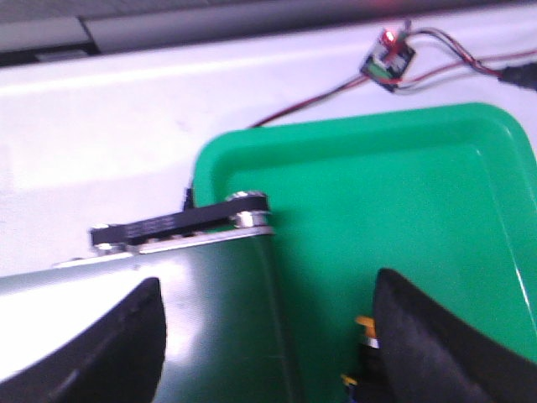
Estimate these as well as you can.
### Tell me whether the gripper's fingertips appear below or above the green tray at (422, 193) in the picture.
below

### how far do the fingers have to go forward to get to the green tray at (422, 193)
21.1 cm

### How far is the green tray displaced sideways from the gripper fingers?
12.0 cm to the right

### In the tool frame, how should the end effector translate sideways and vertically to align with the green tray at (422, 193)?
12.0 cm to the right and 4.6 cm down

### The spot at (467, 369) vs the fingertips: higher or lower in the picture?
lower

